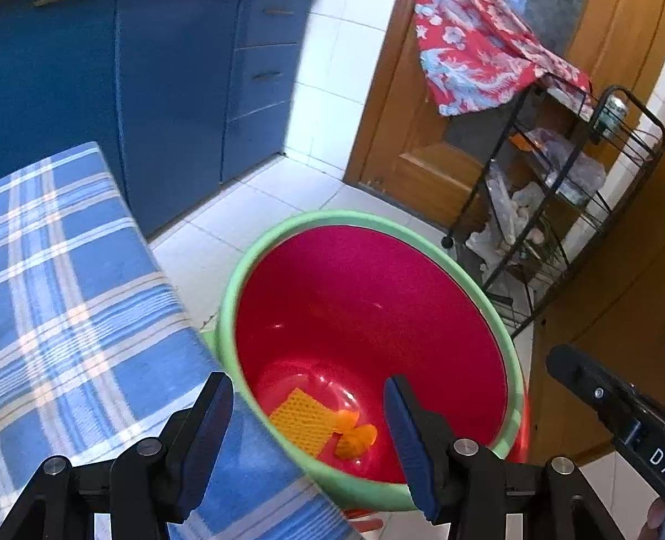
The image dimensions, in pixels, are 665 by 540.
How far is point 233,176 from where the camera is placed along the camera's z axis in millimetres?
1147

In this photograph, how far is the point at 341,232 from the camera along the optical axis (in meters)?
0.311

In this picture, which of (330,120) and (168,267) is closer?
(168,267)

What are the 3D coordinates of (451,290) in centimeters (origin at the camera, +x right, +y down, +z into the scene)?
(11.8, 2.0, 32.4)

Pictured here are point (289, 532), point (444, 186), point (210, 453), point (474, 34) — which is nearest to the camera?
point (210, 453)

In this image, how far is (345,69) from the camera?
3.528 ft

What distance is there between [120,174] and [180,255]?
0.316m

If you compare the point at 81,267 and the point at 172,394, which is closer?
the point at 172,394

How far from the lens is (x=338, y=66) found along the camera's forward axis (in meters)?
1.075

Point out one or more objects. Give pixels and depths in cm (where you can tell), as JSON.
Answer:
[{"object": "yellow foam net", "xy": [301, 422]}, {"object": "crumpled orange scrap", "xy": [355, 439], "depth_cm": 39.4}]

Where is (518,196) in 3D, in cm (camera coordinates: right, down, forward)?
(62.2, -25.3, 99.9)

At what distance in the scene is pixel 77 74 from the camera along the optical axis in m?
0.421

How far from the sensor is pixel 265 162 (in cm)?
133.8

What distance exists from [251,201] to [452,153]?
0.729 metres

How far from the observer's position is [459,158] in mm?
1103

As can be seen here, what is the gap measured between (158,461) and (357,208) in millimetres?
1245

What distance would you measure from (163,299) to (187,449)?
0.456ft

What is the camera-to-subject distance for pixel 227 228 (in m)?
1.037
